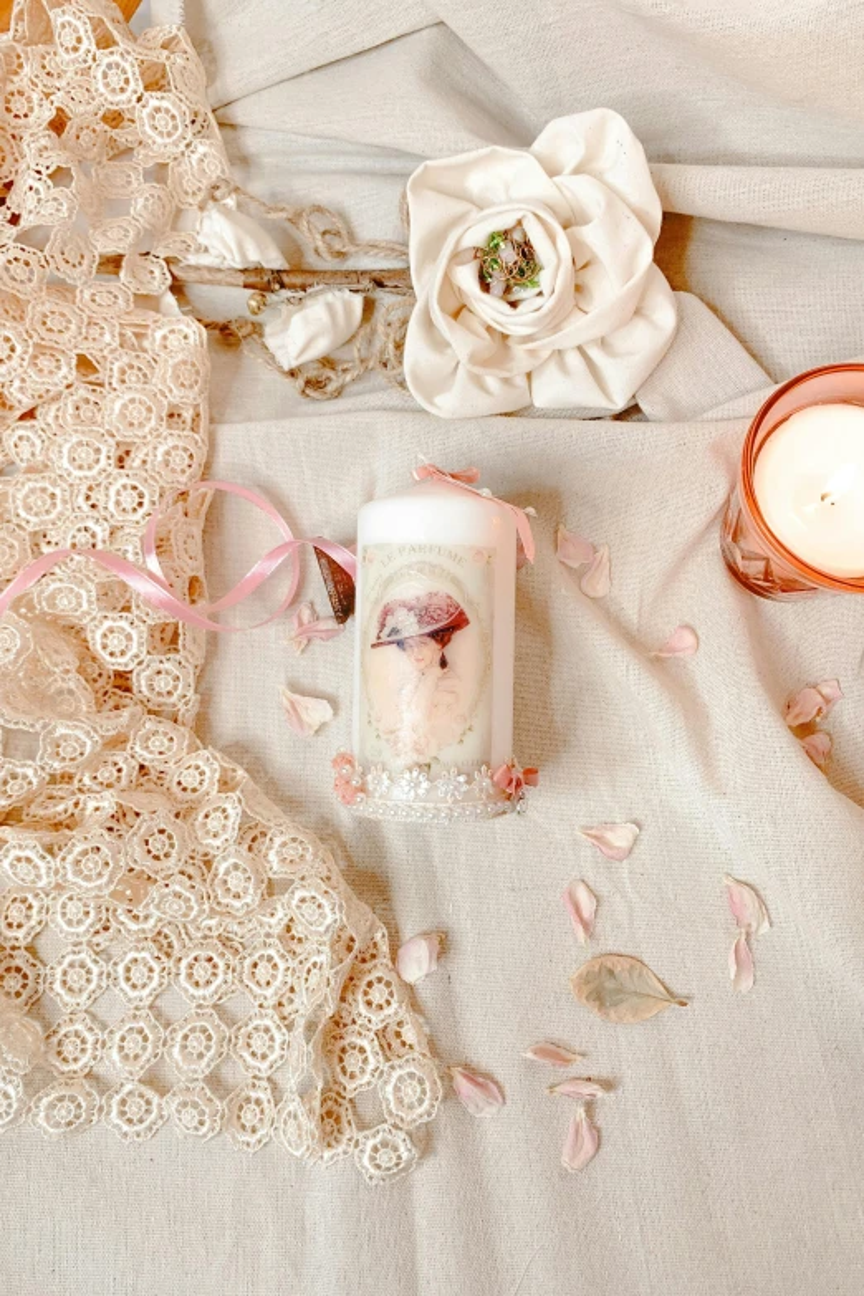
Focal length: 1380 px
the twig grip opening (centimetres): 0.7
length (the vintage lady portrait label) (centimetres): 7.2
the white fabric rose at column 575, row 278 span across (centimetres): 10.1
estimated depth of the vintage lady portrait label (centimetres): 44.9
